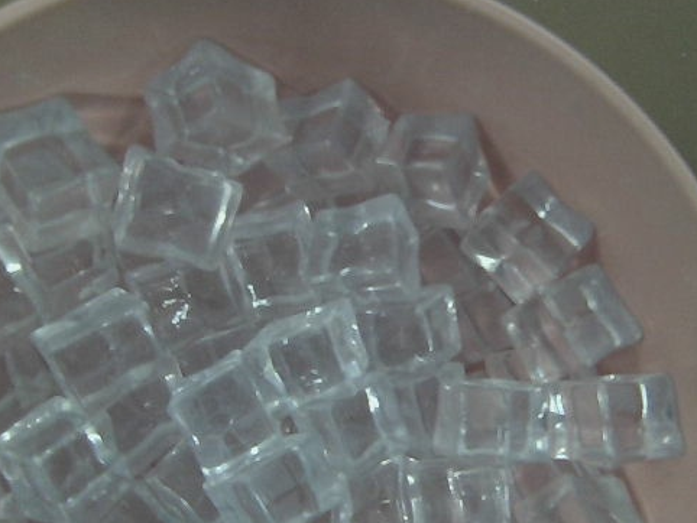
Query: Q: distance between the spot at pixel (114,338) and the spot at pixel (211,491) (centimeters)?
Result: 5 centimeters
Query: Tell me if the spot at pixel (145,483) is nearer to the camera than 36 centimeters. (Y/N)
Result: Y
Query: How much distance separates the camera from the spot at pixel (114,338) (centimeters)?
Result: 18 centimeters
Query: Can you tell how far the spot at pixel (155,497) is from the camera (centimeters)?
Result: 18 centimeters
